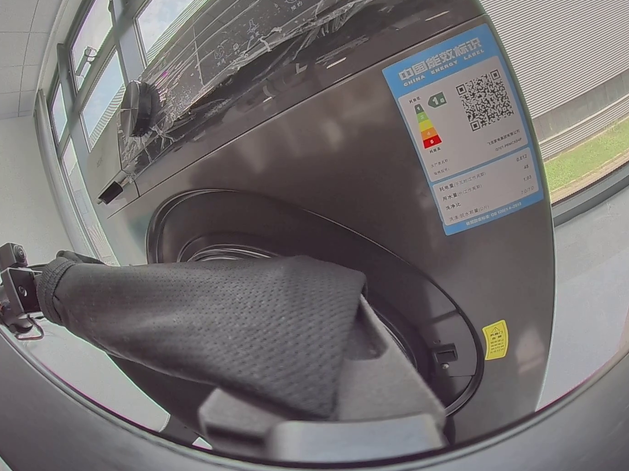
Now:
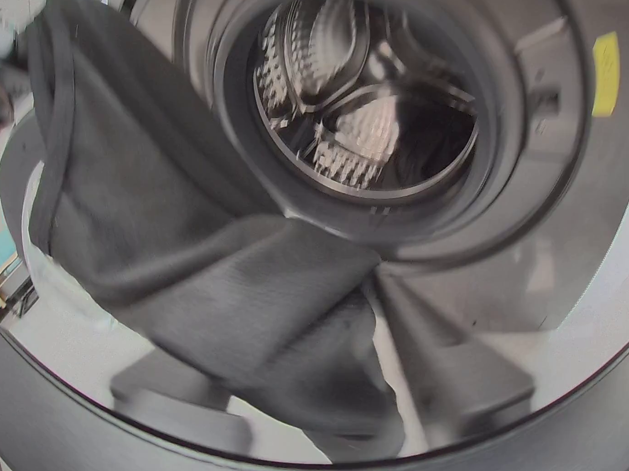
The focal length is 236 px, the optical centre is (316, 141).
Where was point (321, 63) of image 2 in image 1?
hidden
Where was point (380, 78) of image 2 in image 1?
hidden
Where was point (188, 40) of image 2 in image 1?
[157, 249]
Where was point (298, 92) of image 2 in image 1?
hidden
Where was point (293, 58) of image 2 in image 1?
hidden
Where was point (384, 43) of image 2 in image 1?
hidden
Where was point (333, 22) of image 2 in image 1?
hidden
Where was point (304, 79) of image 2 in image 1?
hidden
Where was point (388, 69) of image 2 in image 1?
hidden
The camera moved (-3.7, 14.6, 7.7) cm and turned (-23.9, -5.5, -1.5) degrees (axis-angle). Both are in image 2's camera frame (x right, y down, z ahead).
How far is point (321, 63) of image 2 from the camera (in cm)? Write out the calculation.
Match in image 1: hidden, so can't triangulate
Estimated depth ≈ 53.1 cm
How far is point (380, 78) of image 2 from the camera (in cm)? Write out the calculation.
Match in image 1: hidden, so can't triangulate
Estimated depth ≈ 46.4 cm
